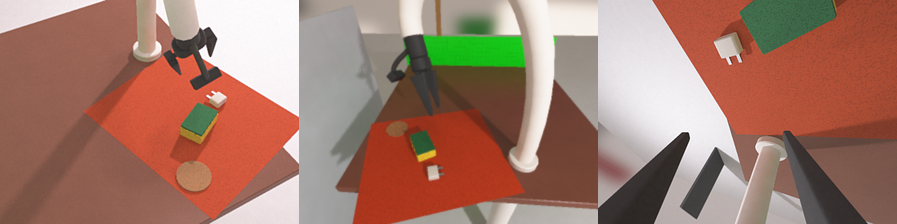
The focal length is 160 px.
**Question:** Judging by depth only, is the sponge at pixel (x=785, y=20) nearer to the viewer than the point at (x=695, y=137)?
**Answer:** yep

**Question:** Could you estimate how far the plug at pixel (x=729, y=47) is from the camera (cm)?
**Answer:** approx. 25.8 centimeters

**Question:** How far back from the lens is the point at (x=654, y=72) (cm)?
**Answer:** approx. 170.1 centimeters

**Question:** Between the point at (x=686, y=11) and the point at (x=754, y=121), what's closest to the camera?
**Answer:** the point at (x=686, y=11)

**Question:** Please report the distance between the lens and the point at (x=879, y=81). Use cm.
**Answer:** approx. 23.1 centimeters

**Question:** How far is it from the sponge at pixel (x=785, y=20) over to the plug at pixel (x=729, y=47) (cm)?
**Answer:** approx. 10.3 centimeters

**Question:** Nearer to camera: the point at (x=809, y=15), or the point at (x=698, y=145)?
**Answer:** the point at (x=809, y=15)

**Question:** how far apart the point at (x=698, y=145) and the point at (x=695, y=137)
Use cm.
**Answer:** approx. 22.0 centimeters

